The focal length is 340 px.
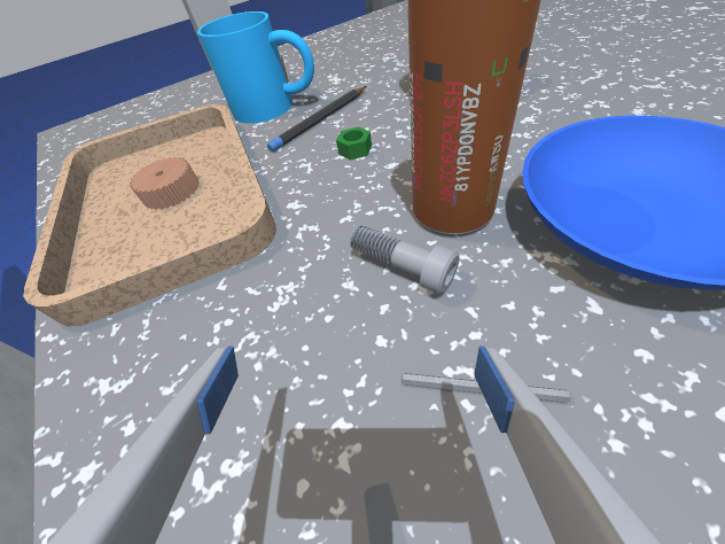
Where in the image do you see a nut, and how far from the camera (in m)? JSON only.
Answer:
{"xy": [353, 147], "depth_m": 0.276}

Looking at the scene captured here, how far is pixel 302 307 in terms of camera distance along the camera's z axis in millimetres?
195

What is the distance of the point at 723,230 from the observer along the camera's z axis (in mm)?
185

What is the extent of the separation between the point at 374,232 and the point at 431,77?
0.275 feet

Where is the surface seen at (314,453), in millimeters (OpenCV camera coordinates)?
(-20, 78, 145)

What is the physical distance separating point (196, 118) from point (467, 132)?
0.295 m

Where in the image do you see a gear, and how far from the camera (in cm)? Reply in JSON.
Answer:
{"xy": [164, 183], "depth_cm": 26.1}

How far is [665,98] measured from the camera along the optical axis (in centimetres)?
28.1

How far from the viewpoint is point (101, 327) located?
205mm

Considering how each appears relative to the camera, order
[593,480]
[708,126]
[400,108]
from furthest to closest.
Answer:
[400,108], [708,126], [593,480]

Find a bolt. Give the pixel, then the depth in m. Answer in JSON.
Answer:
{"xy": [408, 257], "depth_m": 0.184}

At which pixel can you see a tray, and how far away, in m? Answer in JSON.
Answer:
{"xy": [133, 232], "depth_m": 0.256}

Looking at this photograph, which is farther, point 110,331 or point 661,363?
point 110,331

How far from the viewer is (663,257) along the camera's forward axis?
0.179 m

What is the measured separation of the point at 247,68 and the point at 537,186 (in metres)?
0.273

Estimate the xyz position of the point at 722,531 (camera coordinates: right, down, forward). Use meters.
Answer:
(0.121, 0.087, 0.114)

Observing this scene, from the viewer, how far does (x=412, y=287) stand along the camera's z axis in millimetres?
194

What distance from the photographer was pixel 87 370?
187 millimetres

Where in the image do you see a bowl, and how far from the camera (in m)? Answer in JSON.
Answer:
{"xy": [638, 196], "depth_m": 0.209}

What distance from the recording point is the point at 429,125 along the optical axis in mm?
164

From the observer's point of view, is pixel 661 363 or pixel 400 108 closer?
pixel 661 363

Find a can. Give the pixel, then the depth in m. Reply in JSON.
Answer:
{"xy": [464, 102], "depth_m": 0.149}

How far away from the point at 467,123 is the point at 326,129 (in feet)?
0.654
